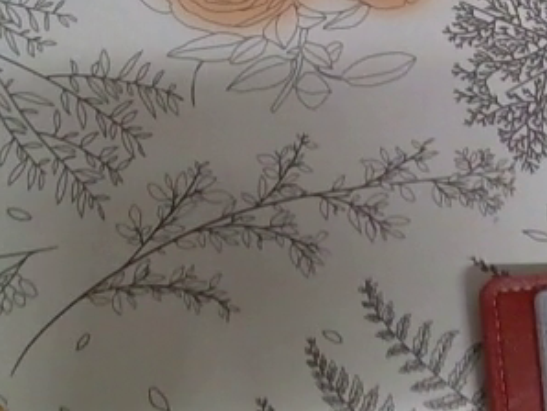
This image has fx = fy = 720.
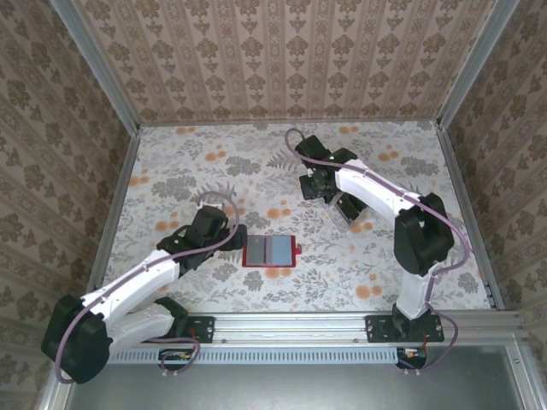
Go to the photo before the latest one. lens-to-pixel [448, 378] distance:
175 mm
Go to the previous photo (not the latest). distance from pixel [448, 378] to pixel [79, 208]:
99 mm
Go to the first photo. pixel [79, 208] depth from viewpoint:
178 mm
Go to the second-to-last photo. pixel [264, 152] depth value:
182 mm
